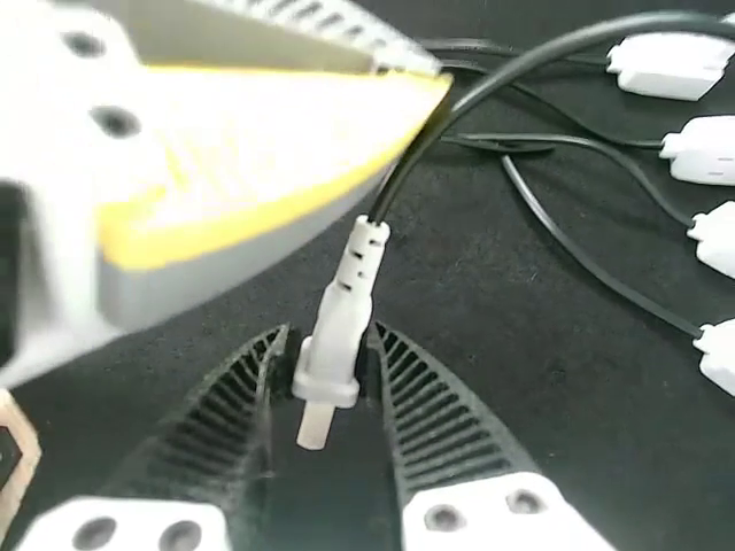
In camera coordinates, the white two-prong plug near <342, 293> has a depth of 0.12m.
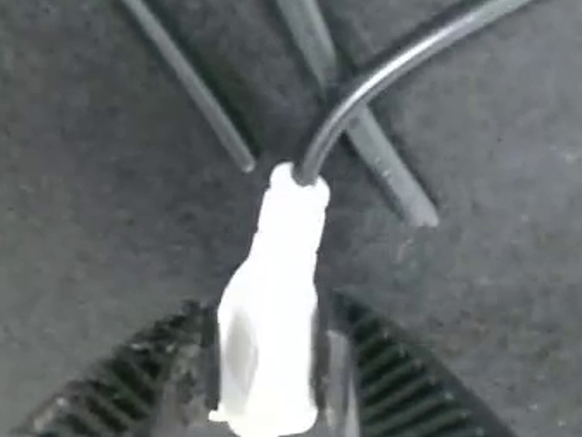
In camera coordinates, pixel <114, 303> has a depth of 0.14m.
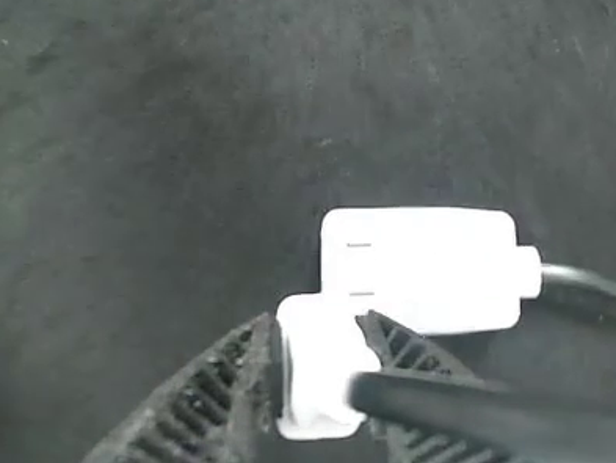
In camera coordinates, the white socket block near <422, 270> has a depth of 0.17m.
